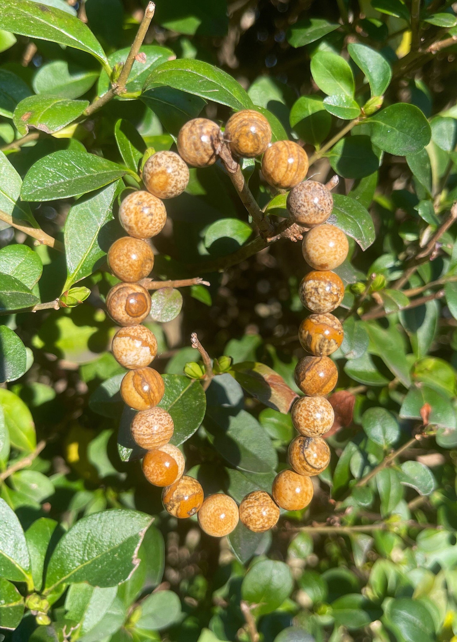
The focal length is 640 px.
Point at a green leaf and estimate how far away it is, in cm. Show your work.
Position in the image: (90, 233)
Edges: (64, 291), (117, 180)
Size in the image = √((117 − 64)² + (291 − 180)²) = 123 px
Real size ≈ 2.3 cm
Depth = focal length × real size / size in the image = 640 × 2.3 / 123 = 12.0 cm
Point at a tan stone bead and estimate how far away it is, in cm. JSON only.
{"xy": [142, 214], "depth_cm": 10.6}
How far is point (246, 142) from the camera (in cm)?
9.6
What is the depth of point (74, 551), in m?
0.121
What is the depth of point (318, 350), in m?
0.110
